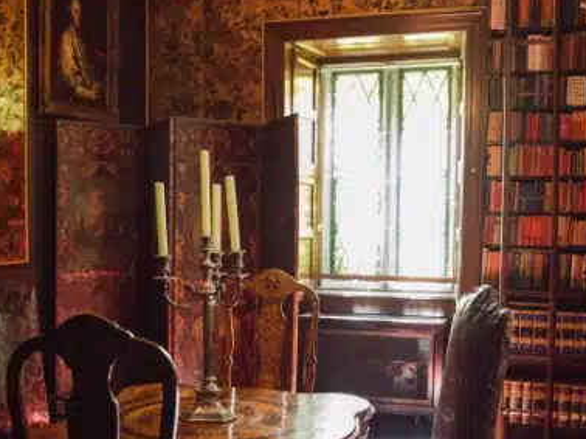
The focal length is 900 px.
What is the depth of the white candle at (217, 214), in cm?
263.3
